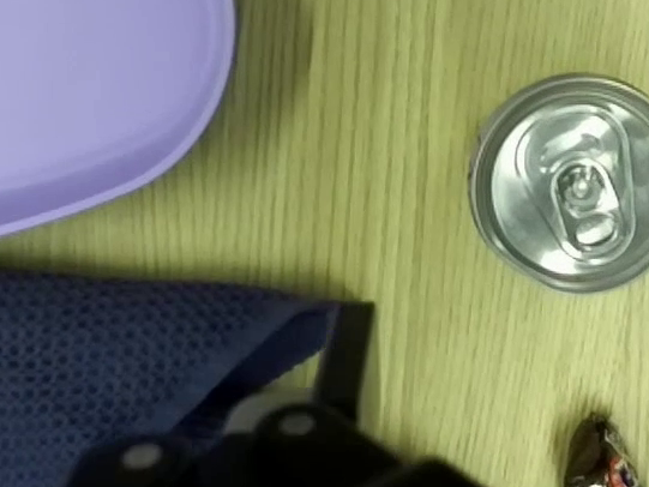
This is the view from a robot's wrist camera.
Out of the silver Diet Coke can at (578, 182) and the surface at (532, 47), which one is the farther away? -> the surface at (532, 47)
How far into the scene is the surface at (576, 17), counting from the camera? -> 30.0 cm
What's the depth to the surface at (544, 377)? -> 32.2 cm
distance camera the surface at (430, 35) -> 31.0 cm
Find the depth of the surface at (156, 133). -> 32.9 cm
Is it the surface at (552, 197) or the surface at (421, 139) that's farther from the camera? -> the surface at (421, 139)
